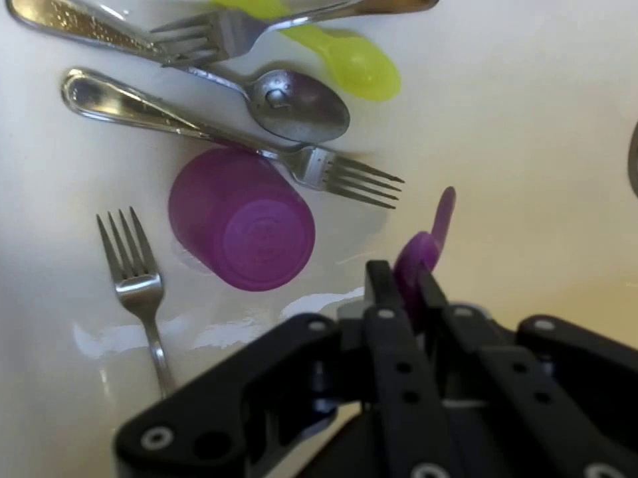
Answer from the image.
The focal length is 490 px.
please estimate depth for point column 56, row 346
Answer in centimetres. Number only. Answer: 28.4
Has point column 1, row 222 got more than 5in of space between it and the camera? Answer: Yes.
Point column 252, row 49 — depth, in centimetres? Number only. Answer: 29.1
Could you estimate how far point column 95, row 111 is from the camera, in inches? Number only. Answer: 10.7
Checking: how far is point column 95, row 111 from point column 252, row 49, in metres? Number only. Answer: 0.098
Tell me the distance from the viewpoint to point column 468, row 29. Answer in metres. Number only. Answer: 0.347
